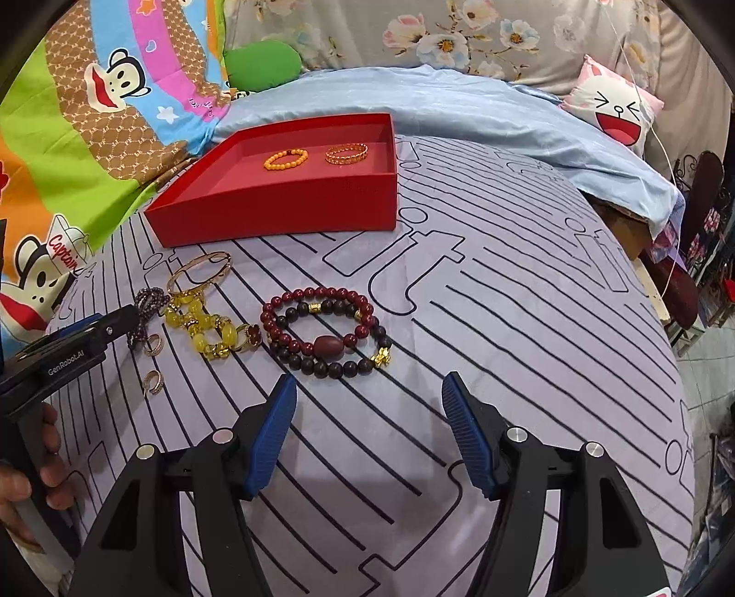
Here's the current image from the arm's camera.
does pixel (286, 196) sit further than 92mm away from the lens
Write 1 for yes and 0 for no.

1

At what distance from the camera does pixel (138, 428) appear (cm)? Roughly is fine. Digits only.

13

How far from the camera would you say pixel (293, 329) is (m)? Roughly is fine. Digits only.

0.17

